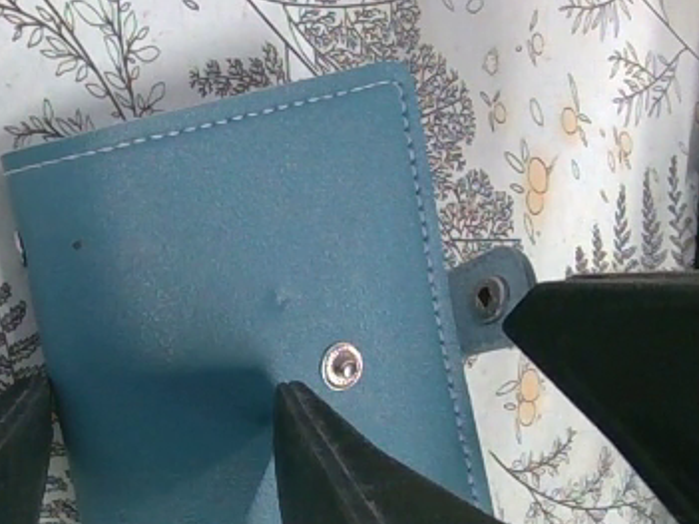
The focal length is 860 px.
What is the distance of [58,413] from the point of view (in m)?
0.142

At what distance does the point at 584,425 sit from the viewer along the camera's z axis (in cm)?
28.1

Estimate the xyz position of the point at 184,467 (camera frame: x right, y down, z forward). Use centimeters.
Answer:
(-2.9, 3.6, 14.6)

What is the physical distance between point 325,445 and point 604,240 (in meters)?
0.197

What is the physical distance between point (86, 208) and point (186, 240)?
0.059 feet

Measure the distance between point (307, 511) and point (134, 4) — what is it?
100 millimetres

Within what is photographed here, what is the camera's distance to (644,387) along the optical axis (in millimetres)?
158

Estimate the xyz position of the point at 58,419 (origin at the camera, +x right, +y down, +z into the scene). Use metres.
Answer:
(-0.051, 0.028, 0.143)

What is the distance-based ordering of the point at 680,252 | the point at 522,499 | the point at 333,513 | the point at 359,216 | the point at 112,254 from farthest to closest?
the point at 680,252, the point at 522,499, the point at 359,216, the point at 112,254, the point at 333,513

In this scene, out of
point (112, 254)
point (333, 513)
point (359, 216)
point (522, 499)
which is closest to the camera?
point (333, 513)

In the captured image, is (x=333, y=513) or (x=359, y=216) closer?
(x=333, y=513)

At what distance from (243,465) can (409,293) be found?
4.4 cm

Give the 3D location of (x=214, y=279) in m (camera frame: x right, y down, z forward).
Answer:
(-0.024, 0.003, 0.146)

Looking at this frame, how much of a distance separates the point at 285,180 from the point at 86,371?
1.88 inches

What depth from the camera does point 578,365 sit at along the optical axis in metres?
0.164

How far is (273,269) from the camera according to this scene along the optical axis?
0.151 metres

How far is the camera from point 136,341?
14.0 centimetres

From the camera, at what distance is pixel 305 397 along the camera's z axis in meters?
0.135

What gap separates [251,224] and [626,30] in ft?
0.636

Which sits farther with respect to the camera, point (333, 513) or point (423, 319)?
point (423, 319)

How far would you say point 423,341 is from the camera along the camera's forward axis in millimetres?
168

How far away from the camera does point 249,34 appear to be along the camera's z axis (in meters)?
0.181

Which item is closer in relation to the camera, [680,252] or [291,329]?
[291,329]
